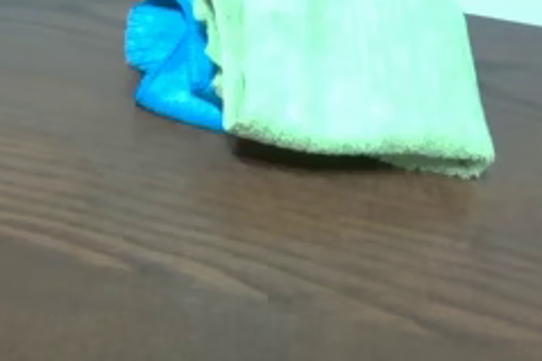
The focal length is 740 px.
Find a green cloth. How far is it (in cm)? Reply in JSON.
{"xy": [339, 48], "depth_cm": 38.1}
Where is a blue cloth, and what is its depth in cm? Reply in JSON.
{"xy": [166, 57], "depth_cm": 42.5}
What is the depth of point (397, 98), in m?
0.38
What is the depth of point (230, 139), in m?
0.41
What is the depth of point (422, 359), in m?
0.31
